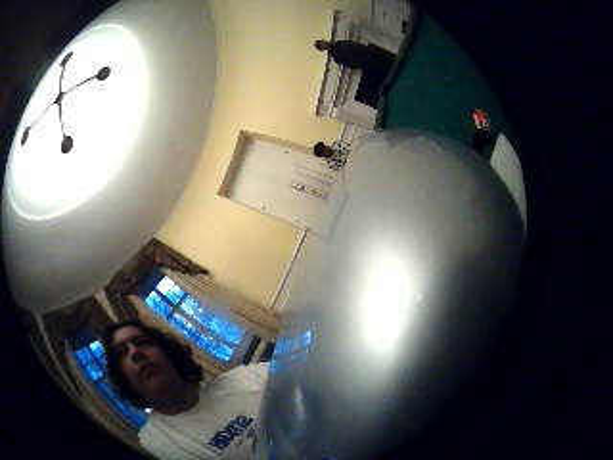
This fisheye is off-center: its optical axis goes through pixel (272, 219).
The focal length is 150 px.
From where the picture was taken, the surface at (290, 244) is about 264 cm away.
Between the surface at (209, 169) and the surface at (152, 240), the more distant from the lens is the surface at (209, 169).
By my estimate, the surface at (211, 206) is 302 cm from the camera.
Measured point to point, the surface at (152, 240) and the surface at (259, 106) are 353 cm apart.
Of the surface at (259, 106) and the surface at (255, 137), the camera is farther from the surface at (255, 137).
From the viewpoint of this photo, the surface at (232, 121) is 278 cm away.
